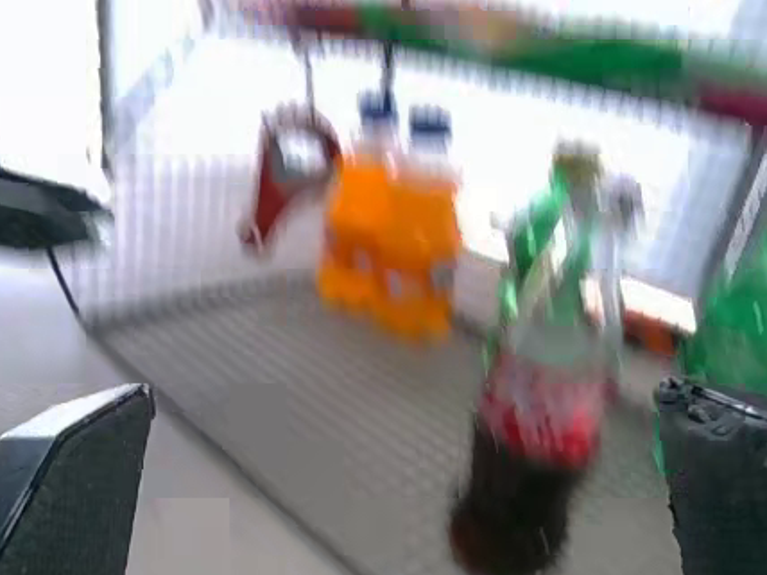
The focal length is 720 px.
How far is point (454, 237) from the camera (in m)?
0.481
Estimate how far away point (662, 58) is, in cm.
23.6
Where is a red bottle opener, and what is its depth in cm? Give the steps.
Pixel: (282, 183)
Edge pixels: (260, 175), (323, 189)
Apparent span = √((323 − 260)² + (189 − 175)²) = 65 px
Physical span ≈ 3.8 cm
Depth = focal length × physical span / apparent span = 720 × 3.8 / 65 = 42.1 cm
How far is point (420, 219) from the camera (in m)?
0.477
